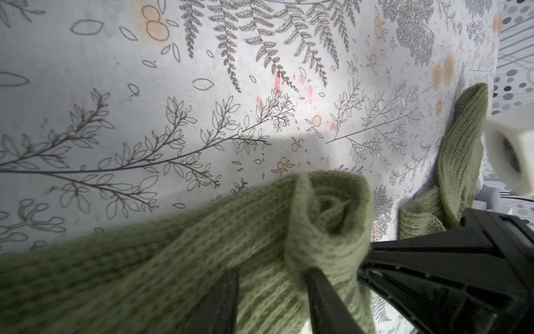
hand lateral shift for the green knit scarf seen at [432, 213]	Right by 21.7 cm.
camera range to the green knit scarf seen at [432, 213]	25.0 cm.
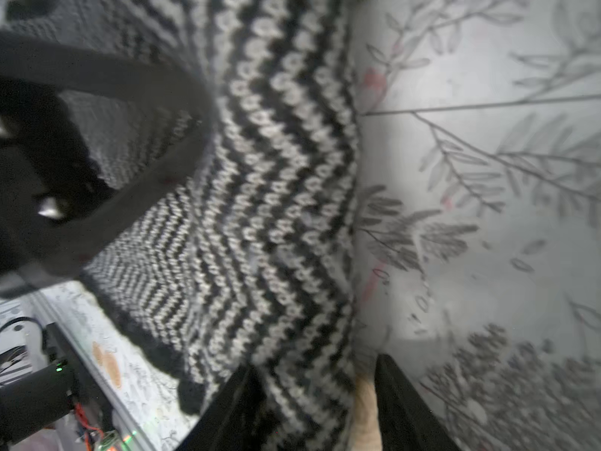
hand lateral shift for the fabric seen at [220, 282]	Left by 3.4 cm.
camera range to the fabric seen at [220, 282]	8.8 cm.
